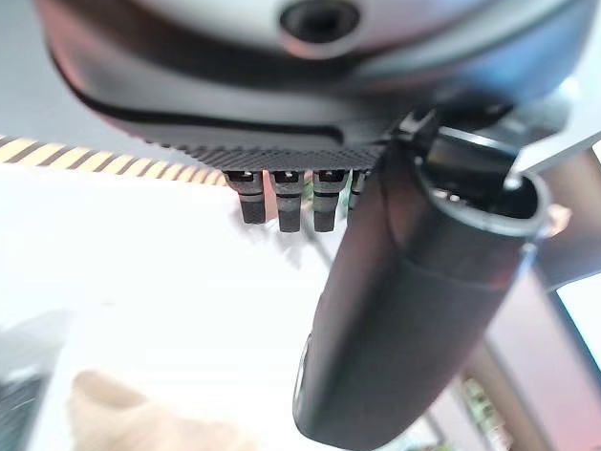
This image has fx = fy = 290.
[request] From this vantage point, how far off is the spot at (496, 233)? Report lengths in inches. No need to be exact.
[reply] 2 in
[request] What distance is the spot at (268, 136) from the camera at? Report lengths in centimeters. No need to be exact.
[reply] 6 cm
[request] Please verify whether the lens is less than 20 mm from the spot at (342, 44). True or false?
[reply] false
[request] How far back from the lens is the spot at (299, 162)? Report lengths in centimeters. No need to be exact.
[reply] 8 cm
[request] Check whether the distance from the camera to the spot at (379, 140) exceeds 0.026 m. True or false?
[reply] true
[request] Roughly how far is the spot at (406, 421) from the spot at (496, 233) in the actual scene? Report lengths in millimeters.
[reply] 59 mm
